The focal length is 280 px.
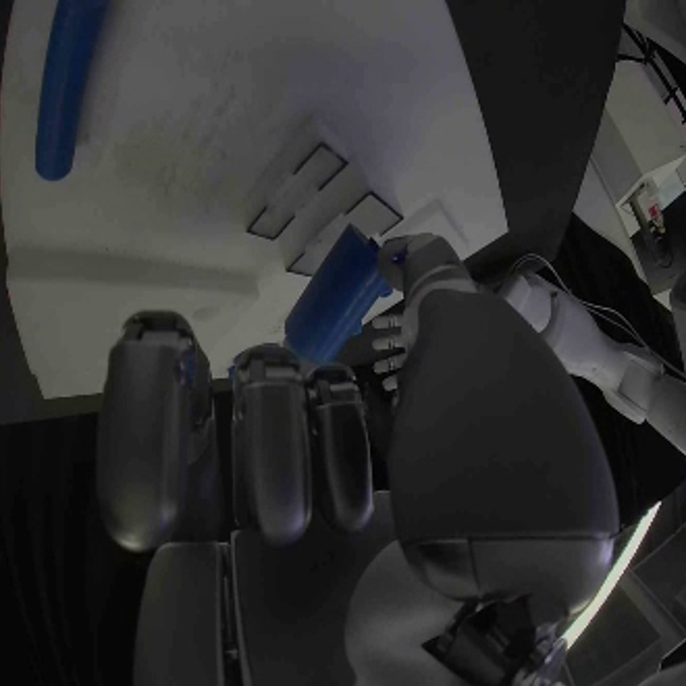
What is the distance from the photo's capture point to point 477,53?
87mm

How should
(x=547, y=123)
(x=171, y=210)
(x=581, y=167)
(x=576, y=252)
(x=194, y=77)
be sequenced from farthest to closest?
1. (x=576, y=252)
2. (x=581, y=167)
3. (x=547, y=123)
4. (x=171, y=210)
5. (x=194, y=77)

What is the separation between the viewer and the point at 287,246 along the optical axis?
15.2 centimetres

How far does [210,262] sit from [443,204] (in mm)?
162

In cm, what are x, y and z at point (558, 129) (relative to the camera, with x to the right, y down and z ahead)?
(15.3, -12.5, 14.1)

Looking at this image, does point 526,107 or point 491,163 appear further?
point 491,163

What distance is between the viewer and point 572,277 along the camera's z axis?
3.140ft

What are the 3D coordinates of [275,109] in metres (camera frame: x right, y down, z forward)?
(-0.027, -0.071, 0.092)

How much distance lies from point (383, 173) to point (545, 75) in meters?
0.106

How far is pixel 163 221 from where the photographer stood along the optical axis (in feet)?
0.374

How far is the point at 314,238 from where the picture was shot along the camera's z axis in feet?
0.499

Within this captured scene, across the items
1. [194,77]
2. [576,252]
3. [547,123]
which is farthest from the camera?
[576,252]

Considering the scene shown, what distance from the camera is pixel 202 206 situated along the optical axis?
0.118 metres

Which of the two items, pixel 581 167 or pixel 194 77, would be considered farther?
pixel 581 167

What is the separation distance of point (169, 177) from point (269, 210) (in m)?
0.047

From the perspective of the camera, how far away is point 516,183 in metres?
0.194

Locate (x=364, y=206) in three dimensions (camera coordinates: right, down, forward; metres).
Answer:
(0.010, -0.056, 0.136)

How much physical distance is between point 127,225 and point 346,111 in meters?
0.107

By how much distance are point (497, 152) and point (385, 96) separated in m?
0.102

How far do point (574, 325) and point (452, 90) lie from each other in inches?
16.20

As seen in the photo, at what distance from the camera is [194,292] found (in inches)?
6.22

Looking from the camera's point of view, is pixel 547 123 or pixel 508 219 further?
pixel 508 219

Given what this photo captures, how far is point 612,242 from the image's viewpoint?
2.968 ft
